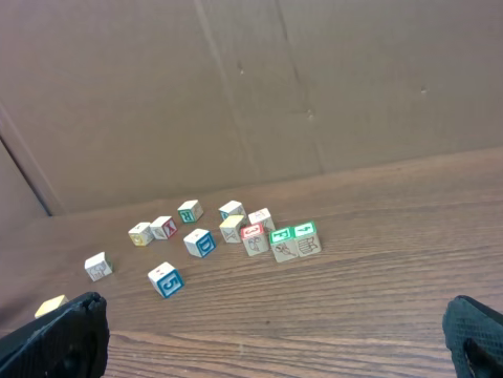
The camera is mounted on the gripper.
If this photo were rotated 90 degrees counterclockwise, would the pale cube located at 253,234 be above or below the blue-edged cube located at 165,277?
above

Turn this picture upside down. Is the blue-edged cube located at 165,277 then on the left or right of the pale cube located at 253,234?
right

